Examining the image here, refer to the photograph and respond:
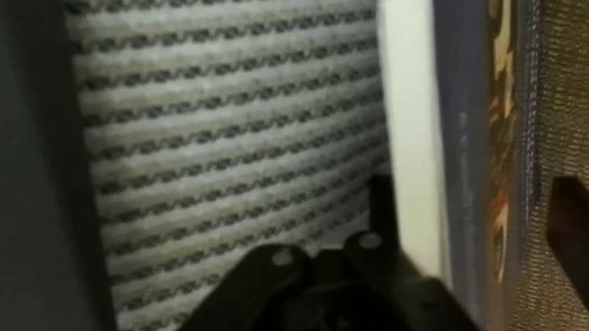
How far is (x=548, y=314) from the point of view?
13.90 inches

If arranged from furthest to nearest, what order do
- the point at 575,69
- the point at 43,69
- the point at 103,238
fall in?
the point at 575,69 → the point at 103,238 → the point at 43,69

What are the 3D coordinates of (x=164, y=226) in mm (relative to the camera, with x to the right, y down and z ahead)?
(-28, 13, 129)

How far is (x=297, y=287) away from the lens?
4.44 inches

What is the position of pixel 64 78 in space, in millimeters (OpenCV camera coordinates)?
(-39, -15, 105)

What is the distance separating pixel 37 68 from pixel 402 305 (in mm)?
72

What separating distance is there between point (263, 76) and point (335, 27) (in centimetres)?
2.2

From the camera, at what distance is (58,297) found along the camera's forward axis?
0.362 feet

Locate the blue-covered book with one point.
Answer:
(461, 97)

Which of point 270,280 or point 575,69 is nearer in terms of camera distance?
point 270,280

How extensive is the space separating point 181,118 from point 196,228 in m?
0.026

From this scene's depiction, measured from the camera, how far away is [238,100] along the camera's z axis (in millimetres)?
124

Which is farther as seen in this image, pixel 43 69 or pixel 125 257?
pixel 125 257

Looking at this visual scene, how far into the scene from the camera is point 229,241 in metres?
0.136

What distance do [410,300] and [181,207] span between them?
0.186 ft

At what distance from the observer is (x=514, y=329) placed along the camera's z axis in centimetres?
36.6

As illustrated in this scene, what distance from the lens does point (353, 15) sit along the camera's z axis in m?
0.135

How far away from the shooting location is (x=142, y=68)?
116 millimetres
